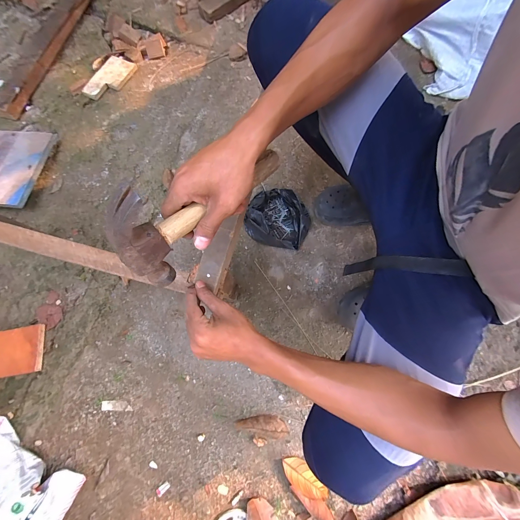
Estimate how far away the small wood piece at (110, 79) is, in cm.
84.5
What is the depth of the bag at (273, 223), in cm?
70.4
